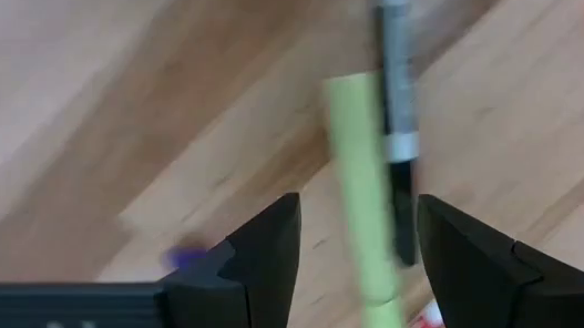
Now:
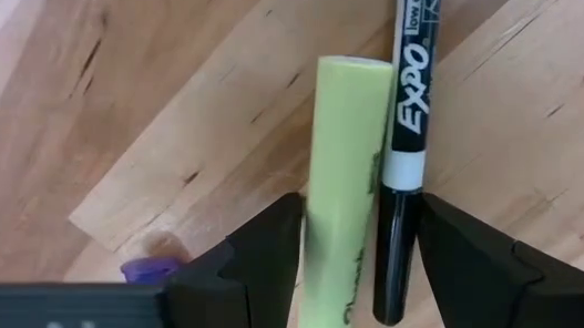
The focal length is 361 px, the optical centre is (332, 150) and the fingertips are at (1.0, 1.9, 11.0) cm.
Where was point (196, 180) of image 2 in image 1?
[226, 182]
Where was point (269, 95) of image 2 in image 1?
[285, 120]
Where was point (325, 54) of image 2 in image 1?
[328, 78]
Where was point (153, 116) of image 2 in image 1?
[197, 137]
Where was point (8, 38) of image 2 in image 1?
[99, 81]
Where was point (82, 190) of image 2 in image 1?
[133, 194]
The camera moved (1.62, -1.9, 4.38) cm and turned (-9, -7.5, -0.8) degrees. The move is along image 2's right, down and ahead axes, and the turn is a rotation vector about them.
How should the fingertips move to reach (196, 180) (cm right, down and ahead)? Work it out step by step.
Same point in image 1: (226, 182)
Lens distortion: small
With the camera's turn undone = (226, 182) rotated by (9, 7.5, 0.8) degrees = (276, 124)
Parallax in x = 276 − 196 = 80 px
Pixels from centre = 276 − 332 = -56 px
Depth = (focal length × move right − pixels from centre × move ahead) ÷ parallax = (361 × 1.62 − (-56) × 4.38) ÷ 80 = (584.82 − (-245.28)) ÷ 80 = 830.1 ÷ 80 = 10.4 cm
Right of the camera = (x − centre x) × depth ÷ focal length = (196 − 332) × 10.4 ÷ 361 = -3.9 cm
Down from the camera = (y − centre y) × depth ÷ focal length = (180 − 150) × 10.4 ÷ 361 = 0.9 cm
From the fingertips = (right, down, depth) − fingertips = (-3.9, 0.9, 10.4) − (1.0, 1.9, 11.0) = (-4.9, -1.0, -0.6) cm
Would closing now pinch that exact spot? maybe
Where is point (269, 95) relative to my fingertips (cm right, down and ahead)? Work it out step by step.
Same point in image 1: (285, 120)
Lens distortion: small
With the camera's turn undone = (285, 120) rotated by (9, 7.5, 0.8) degrees = (333, 62)
Parallax in x = 333 − 269 = 64 px
Pixels from centre = 333 − 332 = 1 px
Depth = (focal length × move right − pixels from centre × move ahead) ÷ parallax = (361 × 1.62 − 1 × 4.38) ÷ 64 = (584.82 − 4.38) ÷ 64 = 580.44 ÷ 64 = 9.1 cm
Right of the camera = (x − centre x) × depth ÷ focal length = (269 − 332) × 9.1 ÷ 361 = -1.6 cm
Down from the camera = (y − centre y) × depth ÷ focal length = (95 − 150) × 9.1 ÷ 361 = -1.4 cm
From the fingertips = (right, down, depth) − fingertips = (-1.6, -1.4, 9.1) − (1.0, 1.9, 11.0) = (-2.6, -3.3, -1.9) cm
Would closing now pinch that exact spot? no
